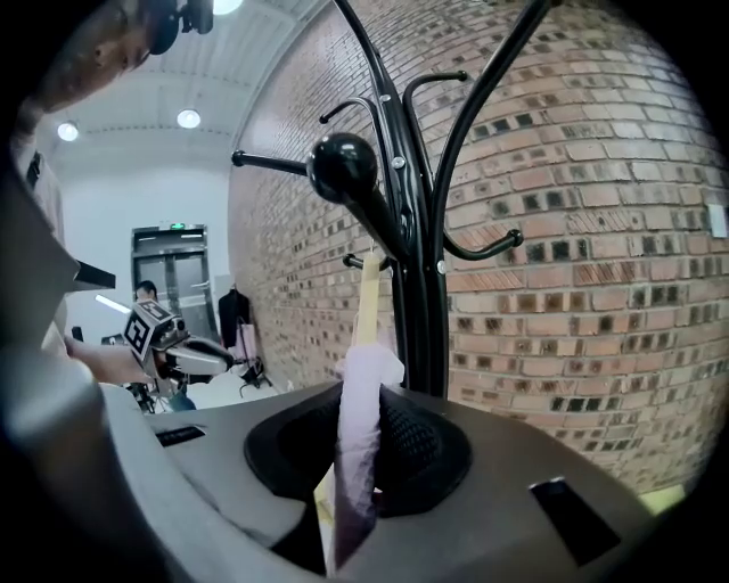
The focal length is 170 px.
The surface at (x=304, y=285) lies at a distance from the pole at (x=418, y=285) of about 35.4 inches.
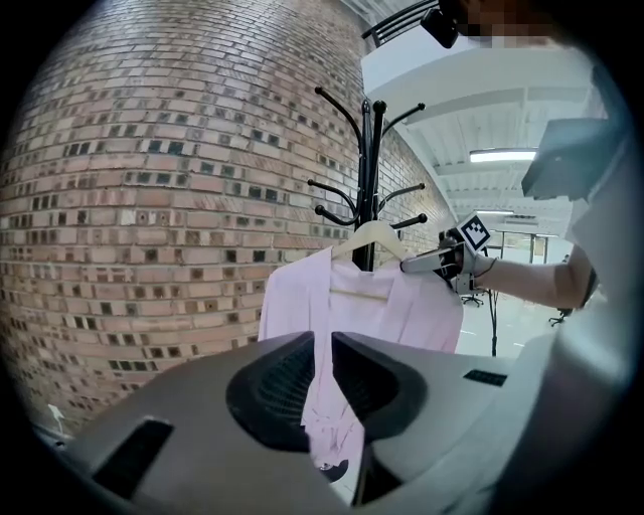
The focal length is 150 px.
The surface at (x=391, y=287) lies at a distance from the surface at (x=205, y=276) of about 21.4 inches.
